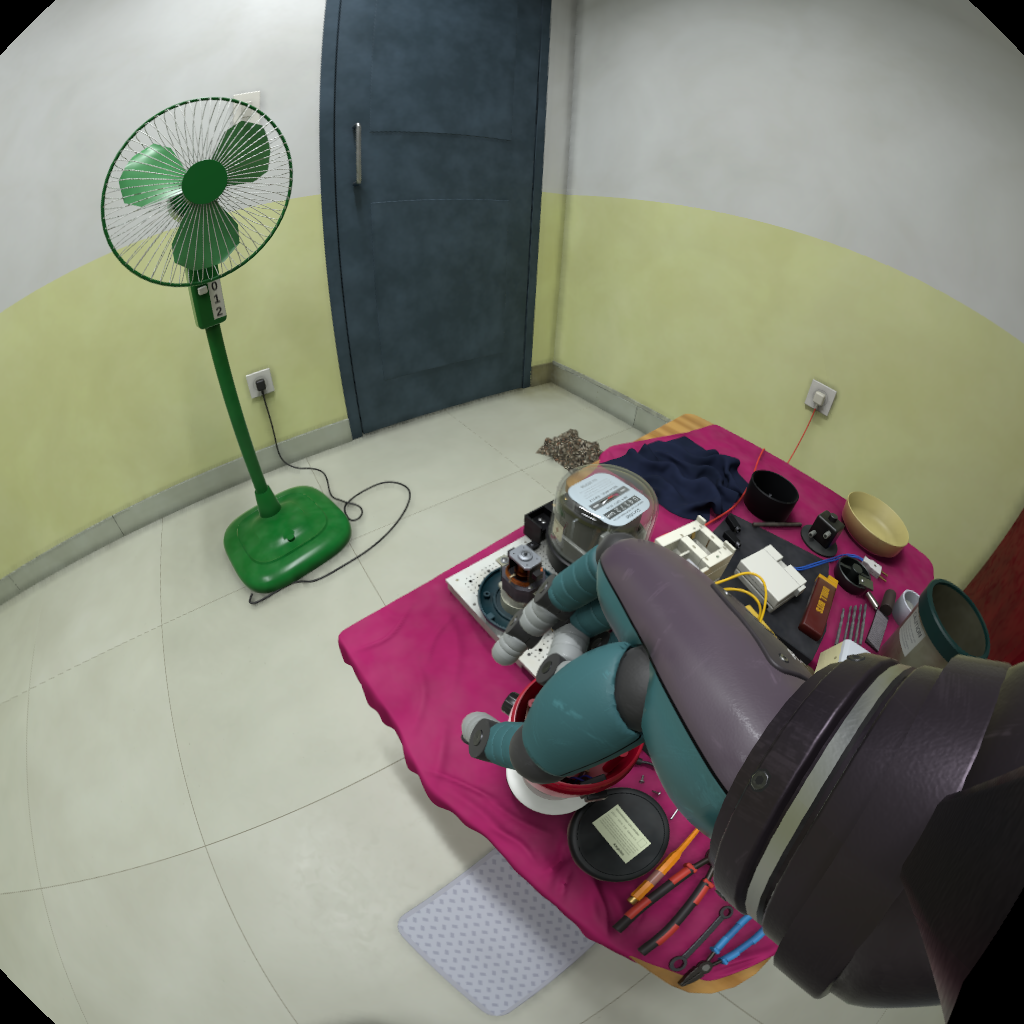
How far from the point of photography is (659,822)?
11.36 inches

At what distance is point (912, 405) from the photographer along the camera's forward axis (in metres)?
0.710

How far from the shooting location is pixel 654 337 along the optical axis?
1.370 metres

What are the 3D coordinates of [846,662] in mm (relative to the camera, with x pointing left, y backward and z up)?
(-61, -54, -27)

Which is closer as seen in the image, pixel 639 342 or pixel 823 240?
pixel 823 240

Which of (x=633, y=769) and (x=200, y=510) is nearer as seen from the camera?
(x=633, y=769)

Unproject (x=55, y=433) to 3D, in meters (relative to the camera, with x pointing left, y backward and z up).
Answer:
(1.416, -0.696, 0.243)

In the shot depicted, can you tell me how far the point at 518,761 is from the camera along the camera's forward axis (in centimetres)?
11.0

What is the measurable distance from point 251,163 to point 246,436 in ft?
2.166

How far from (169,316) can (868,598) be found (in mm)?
1750

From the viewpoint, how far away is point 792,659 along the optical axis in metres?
0.075

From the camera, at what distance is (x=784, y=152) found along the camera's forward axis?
0.663 meters

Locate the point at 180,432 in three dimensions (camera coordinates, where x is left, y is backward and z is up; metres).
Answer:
(1.075, -1.023, 0.258)

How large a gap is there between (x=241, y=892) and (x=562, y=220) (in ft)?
7.440

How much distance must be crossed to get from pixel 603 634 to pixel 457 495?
1088mm

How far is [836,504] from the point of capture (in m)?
0.670

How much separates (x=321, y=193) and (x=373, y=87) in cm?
40.2

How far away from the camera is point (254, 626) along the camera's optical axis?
2.752 ft

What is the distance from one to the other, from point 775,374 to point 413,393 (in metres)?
1.288

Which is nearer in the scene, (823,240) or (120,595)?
(823,240)

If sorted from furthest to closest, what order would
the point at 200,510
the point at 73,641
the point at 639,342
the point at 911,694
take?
the point at 639,342 > the point at 200,510 > the point at 73,641 > the point at 911,694

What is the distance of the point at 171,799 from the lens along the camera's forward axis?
0.483 m

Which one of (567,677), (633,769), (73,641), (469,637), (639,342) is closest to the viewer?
(567,677)
